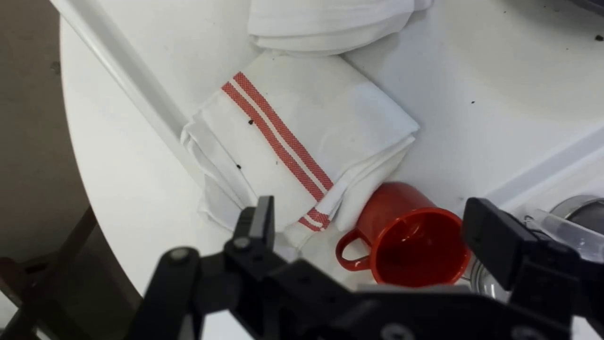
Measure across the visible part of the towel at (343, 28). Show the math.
Real span: about 13.4 cm
Edges: (247, 28), (402, 28)
Apparent span = 402 - 247 = 155 px
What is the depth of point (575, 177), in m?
0.38
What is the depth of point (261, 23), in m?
0.27
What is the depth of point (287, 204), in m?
0.35
